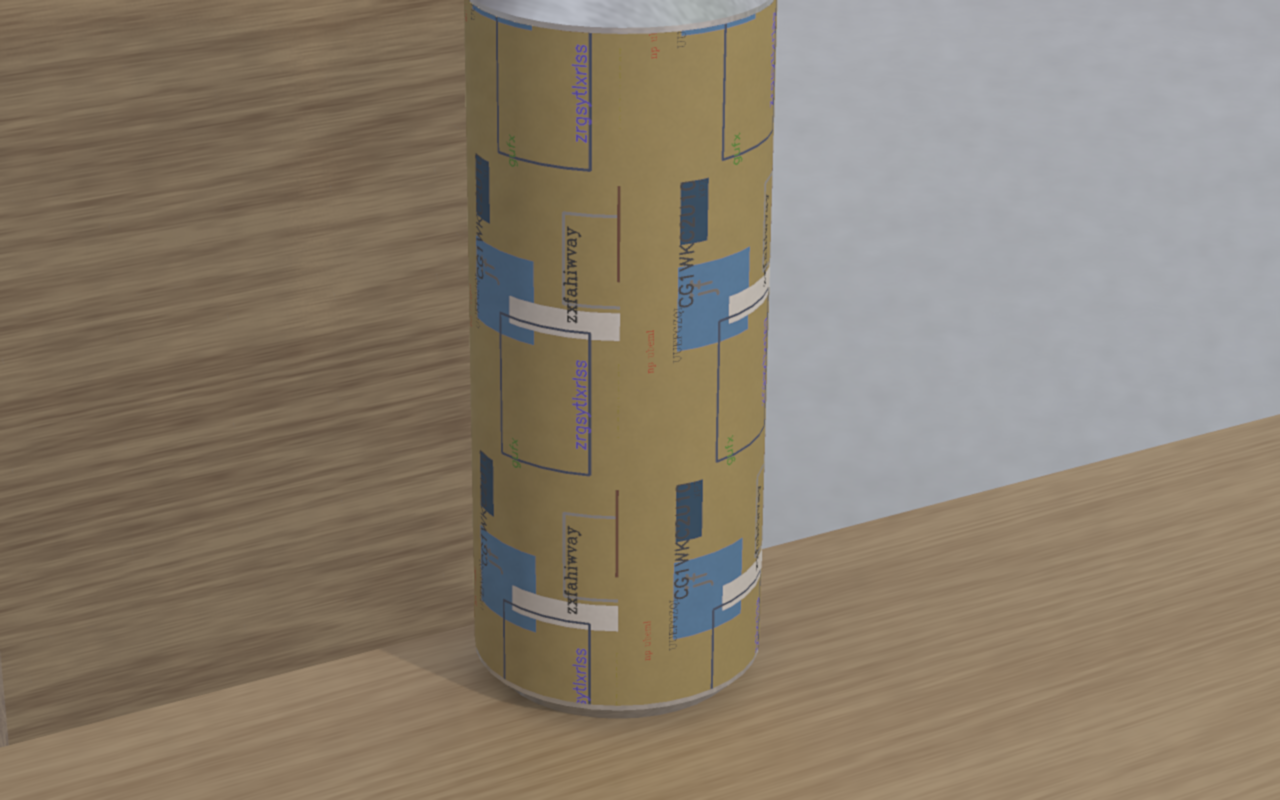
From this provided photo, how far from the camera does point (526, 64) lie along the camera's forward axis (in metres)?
0.476

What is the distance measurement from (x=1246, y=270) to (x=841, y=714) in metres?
2.270

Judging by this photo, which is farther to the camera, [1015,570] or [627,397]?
[1015,570]

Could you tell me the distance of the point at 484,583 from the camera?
0.526 metres

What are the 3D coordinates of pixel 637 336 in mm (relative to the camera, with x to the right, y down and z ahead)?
(0, -11, 490)

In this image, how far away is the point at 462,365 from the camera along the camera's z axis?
1.760 metres

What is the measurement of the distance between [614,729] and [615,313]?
0.264 ft

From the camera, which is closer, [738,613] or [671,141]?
[671,141]

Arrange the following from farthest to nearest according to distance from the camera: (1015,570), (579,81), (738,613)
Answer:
(1015,570), (738,613), (579,81)

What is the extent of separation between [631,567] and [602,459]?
0.84 inches

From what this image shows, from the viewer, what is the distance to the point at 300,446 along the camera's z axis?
172.2 centimetres

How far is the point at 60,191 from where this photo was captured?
1.585 meters

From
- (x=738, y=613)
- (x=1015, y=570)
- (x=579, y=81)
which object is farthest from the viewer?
(x=1015, y=570)

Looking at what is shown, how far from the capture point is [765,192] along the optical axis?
0.498 metres

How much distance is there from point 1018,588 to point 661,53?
0.155 meters

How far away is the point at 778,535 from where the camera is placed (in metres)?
2.209

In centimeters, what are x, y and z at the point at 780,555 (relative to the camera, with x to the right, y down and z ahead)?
(2.8, 3.1, 58.5)

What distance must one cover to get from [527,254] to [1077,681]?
0.135m

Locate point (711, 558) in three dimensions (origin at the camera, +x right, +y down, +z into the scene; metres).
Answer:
(0.013, 0.028, 0.513)

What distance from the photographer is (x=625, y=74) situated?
471 mm

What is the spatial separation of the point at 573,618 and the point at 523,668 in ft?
0.054

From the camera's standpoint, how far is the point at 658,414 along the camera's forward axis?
49.7cm

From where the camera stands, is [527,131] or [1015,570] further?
[1015,570]
